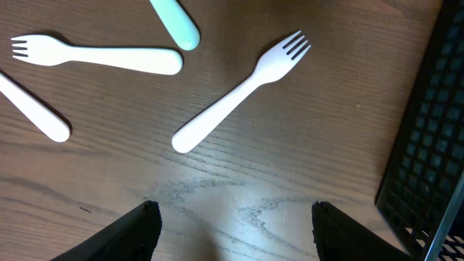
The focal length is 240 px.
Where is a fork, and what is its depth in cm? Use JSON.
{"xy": [280, 58], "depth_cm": 20.6}
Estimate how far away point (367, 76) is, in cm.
21.6
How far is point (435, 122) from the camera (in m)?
0.185
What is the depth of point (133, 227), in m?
0.078
